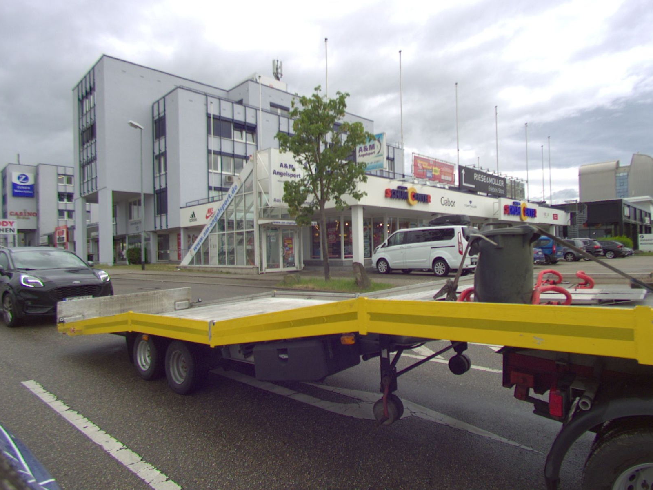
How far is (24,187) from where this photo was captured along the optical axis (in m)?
71.5

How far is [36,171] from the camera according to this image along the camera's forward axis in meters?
73.1

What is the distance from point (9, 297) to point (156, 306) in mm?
3046

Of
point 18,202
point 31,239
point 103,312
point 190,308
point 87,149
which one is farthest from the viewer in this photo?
point 31,239

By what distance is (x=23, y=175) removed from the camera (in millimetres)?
71372

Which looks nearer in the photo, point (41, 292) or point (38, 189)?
point (41, 292)

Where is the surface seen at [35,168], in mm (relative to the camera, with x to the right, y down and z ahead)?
(-51239, -13035, 72975)

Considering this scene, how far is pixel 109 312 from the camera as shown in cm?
653

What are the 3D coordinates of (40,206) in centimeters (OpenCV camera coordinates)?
(-4892, -647, 7102)

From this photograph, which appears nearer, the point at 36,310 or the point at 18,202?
the point at 36,310

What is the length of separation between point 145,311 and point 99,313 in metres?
0.72

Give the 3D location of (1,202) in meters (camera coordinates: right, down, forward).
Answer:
(-60.42, -7.63, 77.22)

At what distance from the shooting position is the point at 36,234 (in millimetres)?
73286

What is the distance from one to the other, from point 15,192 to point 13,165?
4.54 metres

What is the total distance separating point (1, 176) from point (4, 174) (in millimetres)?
4611

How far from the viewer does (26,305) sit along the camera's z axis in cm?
761

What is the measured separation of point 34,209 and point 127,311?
81.9 meters

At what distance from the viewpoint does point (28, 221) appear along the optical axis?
72088mm

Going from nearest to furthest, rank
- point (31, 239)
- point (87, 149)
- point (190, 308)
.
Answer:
point (190, 308), point (87, 149), point (31, 239)

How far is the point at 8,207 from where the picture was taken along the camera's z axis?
7159 cm

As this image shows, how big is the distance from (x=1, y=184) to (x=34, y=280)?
89.3 m

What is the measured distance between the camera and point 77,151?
39.6 meters
